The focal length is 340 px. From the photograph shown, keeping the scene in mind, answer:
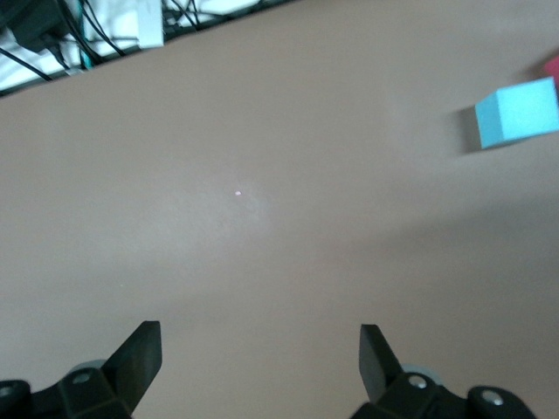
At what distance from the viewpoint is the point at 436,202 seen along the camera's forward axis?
0.459 metres

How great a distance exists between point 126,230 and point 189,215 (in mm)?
105

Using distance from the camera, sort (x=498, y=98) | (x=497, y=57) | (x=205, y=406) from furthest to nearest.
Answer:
(x=205, y=406) → (x=497, y=57) → (x=498, y=98)

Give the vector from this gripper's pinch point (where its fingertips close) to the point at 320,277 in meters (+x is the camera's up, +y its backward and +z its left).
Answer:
(-0.029, -0.319, -0.064)

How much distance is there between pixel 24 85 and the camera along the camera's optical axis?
1.784 ft

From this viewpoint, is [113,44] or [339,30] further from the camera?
[113,44]

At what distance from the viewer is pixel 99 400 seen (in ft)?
0.299

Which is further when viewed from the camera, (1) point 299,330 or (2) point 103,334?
(2) point 103,334

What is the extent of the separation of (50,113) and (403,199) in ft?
1.818

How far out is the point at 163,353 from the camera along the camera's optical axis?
1.707 ft

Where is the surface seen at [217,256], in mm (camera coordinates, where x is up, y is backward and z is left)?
(-64, -502, 96)

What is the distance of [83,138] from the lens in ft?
1.718

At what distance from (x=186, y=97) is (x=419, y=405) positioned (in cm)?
49.8

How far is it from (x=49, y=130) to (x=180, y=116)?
21.9cm

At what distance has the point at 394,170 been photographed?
465 millimetres

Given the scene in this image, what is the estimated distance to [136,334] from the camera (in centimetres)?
13.4

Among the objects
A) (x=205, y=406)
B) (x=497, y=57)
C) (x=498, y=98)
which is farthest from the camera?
(x=205, y=406)

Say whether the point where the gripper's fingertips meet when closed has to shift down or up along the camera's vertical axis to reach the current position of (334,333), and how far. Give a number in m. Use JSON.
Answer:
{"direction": "down", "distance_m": 0.111}

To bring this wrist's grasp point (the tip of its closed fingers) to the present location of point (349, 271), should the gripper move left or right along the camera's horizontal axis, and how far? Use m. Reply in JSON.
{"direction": "right", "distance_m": 0.106}

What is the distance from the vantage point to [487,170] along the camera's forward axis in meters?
0.450

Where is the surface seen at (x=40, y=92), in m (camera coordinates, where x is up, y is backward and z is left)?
(0.190, -0.531, 0.382)

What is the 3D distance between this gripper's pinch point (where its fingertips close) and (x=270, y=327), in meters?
0.348

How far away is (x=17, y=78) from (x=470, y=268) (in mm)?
742

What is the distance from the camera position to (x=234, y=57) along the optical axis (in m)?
0.488

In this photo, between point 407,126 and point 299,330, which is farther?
point 299,330

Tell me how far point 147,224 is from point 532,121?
20.66 inches

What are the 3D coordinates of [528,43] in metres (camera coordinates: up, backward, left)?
(0.221, -0.437, -0.321)
